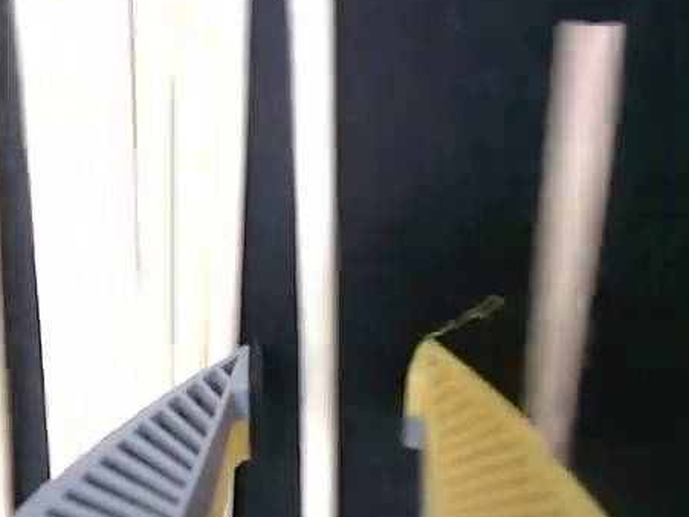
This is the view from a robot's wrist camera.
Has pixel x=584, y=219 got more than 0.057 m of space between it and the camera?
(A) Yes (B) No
(A)
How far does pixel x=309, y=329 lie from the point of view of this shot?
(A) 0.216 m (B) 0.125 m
(B)
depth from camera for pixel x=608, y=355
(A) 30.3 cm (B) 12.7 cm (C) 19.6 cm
(B)
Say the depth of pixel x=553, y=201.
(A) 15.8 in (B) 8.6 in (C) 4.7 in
(C)
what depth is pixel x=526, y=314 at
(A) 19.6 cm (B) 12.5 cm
(B)
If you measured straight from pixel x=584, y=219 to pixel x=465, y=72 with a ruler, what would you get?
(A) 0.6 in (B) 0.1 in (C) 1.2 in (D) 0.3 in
(C)
